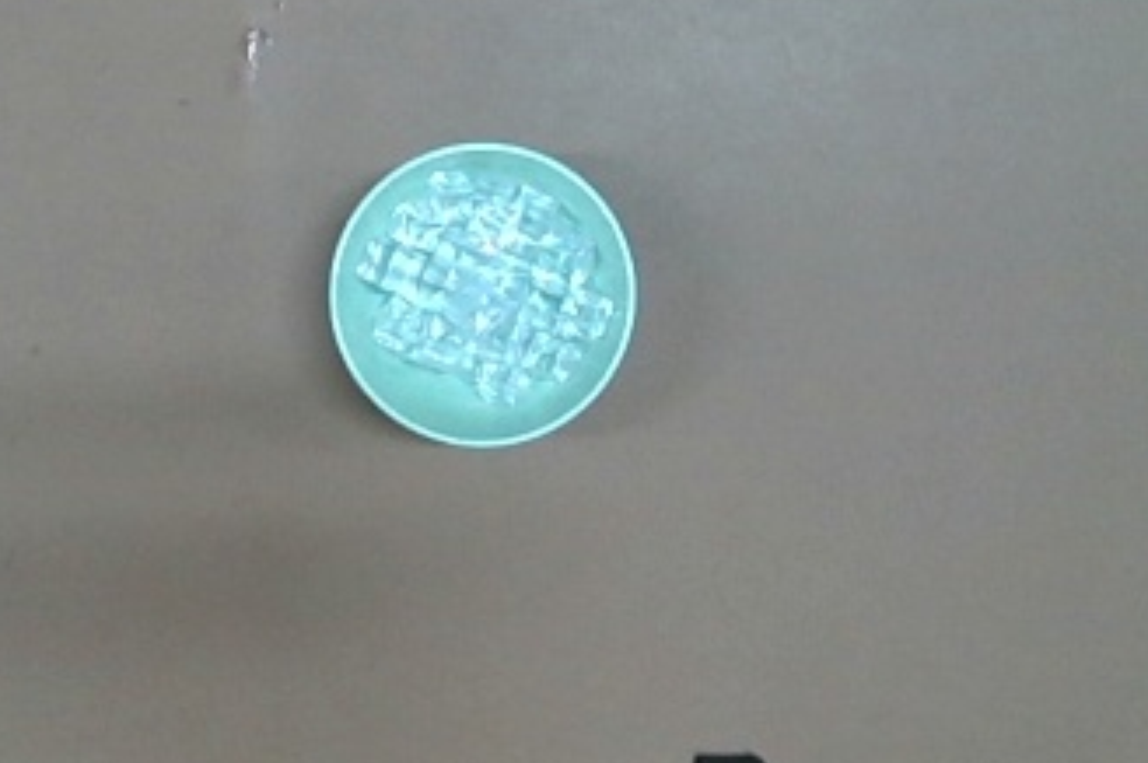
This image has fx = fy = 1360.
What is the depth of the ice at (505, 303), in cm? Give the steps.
Actual size ~ 10.9 cm
Opposite edges: (392, 213), (578, 361)
Apparent size = sqrt((578 - 392)**2 + (361 - 213)**2) = 238 px
Depth = focal length * actual size / apparent size = 1360 * 10.9 / 238 = 62.3 cm
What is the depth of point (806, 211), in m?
0.638
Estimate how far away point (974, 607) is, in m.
0.648
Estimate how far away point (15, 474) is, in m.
0.673
